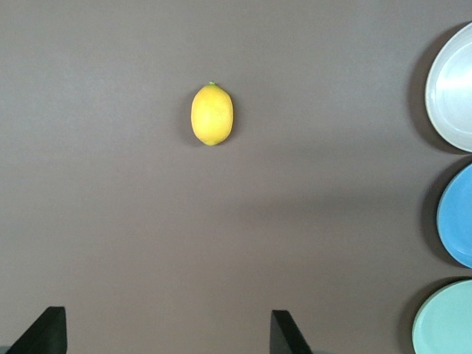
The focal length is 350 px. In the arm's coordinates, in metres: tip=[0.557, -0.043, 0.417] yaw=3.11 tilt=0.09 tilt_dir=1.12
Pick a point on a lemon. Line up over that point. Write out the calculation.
Lemon: at (212, 110)
Spot straight below the gripper: (194, 189)
Gap right in the image ≈ 0.029 m
Gap up in the image ≈ 0.123 m
Image right, in the arm's axes = (cos(yaw), sin(yaw)) = (cos(3.11), sin(3.11)) = (-1.000, 0.032)
Image up, in the arm's axes = (-sin(yaw), cos(yaw)) = (-0.032, -1.000)
Move = gap right · image right + gap up · image up = 0.029 · (-1.000, 0.032) + 0.123 · (-0.032, -1.000) = (-0.033, -0.122) m
Target = tip + move = (0.557, -0.043) + (-0.033, -0.122) = (0.524, -0.165) m
Length of the move = √((-0.033)² + (-0.122)²) = 0.126 m
Already lined up (within 0.02 m)? 0.126 ≥ 0.02, so no
